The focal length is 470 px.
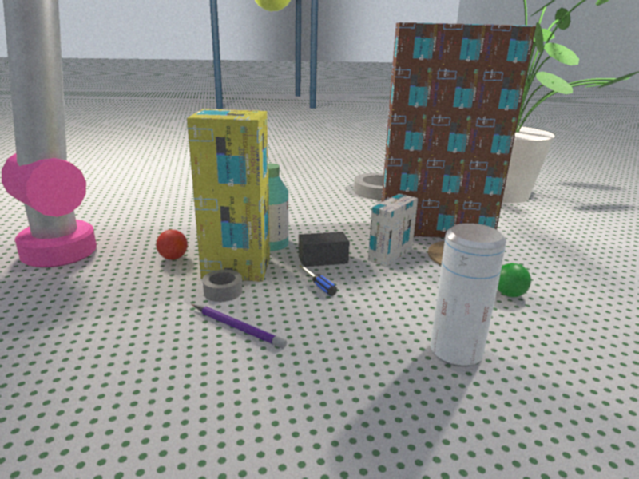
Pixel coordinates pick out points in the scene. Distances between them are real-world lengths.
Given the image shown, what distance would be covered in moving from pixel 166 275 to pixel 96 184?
0.456 m

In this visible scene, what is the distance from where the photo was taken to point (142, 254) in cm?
67.7

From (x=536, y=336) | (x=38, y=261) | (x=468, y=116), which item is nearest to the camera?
(x=536, y=336)

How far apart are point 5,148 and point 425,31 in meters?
1.114

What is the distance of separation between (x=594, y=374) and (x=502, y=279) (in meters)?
0.150

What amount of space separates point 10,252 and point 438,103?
64.4 cm

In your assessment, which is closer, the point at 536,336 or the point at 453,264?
the point at 453,264

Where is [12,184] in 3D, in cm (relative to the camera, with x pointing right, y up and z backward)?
(-39.3, 7.0, -60.5)

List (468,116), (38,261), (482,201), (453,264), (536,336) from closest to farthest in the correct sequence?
(453,264) < (536,336) < (38,261) < (468,116) < (482,201)

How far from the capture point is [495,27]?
63.0 cm

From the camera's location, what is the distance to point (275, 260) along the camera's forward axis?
669 millimetres

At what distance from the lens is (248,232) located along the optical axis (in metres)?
0.584

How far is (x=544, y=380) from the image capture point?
0.450 metres

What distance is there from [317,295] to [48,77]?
0.422 m

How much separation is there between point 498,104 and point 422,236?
224mm

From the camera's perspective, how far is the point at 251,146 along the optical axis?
540 mm

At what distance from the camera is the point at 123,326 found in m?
0.515

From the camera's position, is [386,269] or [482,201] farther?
[482,201]

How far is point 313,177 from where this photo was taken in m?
1.048

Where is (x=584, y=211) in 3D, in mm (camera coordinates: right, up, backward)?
(496, 52, -886)

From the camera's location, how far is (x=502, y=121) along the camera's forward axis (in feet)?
2.225

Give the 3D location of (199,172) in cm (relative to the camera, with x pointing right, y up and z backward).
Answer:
(-14.1, 7.9, -55.5)
